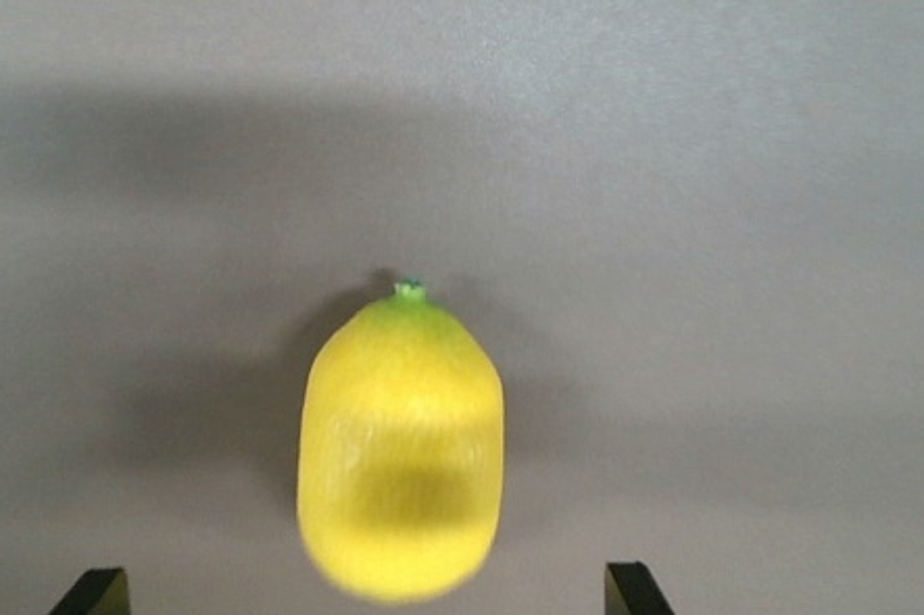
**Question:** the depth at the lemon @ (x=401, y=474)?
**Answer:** Approximately 20.6 cm

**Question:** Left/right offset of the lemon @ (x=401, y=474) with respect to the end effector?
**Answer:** 0.6 cm to the right

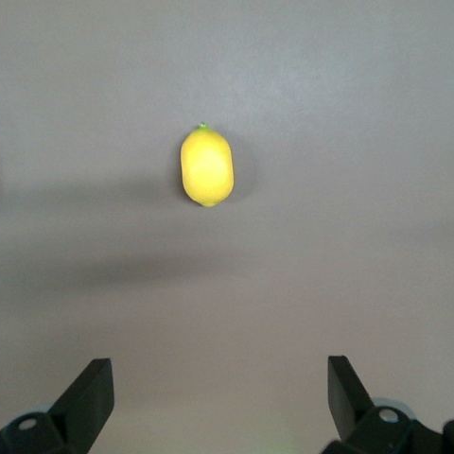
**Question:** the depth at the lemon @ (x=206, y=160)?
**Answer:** Approximately 38.9 cm

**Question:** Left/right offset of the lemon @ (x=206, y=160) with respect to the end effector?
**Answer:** 2.8 cm to the left

